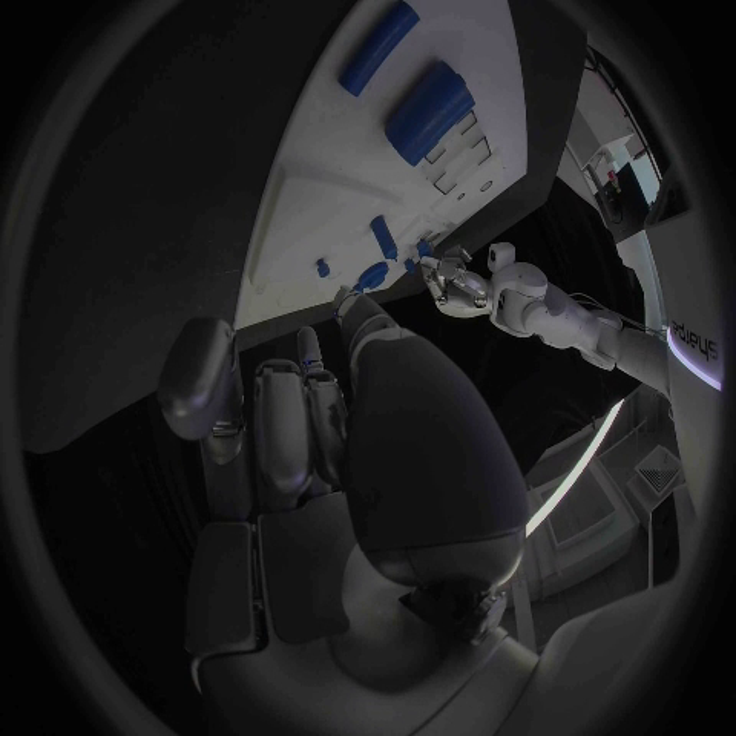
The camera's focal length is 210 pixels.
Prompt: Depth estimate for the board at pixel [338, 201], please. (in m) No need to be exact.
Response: 0.15 meters.

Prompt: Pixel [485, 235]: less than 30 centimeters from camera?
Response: No.

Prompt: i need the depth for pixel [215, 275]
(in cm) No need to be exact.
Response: 16 centimeters.

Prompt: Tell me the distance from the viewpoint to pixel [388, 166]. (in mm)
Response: 149 millimeters.

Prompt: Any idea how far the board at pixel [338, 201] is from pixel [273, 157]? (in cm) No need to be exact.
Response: 6 centimeters.

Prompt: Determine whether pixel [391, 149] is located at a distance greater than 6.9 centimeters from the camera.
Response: Yes.

